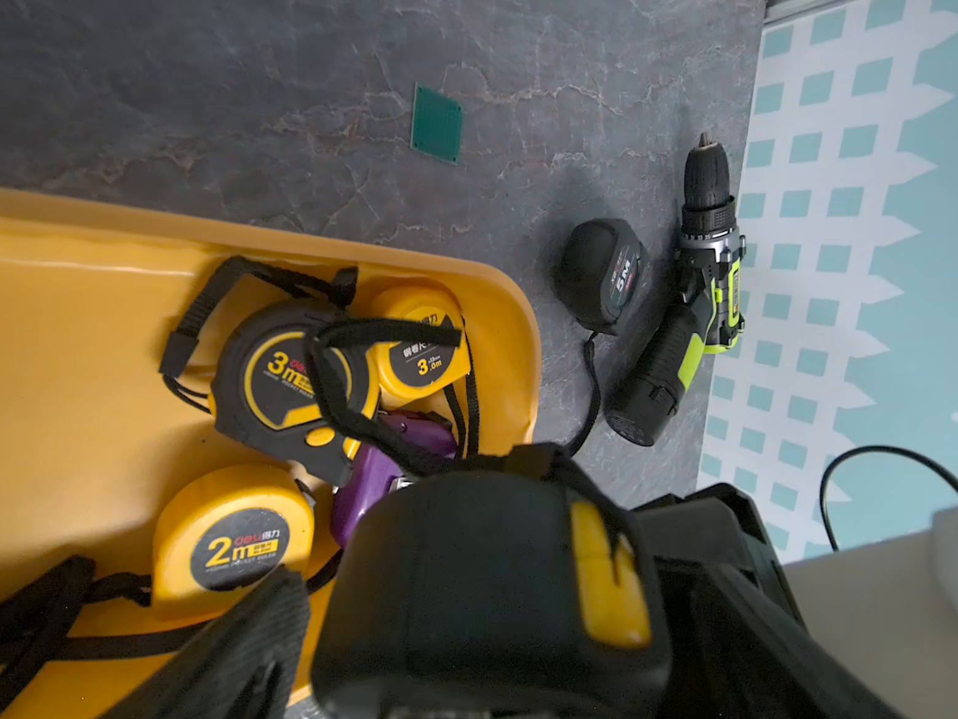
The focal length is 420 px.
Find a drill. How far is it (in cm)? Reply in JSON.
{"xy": [701, 326], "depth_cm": 38.5}
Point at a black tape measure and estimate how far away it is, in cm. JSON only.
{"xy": [263, 408], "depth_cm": 17.1}
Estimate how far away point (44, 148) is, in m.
0.135
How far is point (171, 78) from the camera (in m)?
0.151
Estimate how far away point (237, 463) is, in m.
0.189
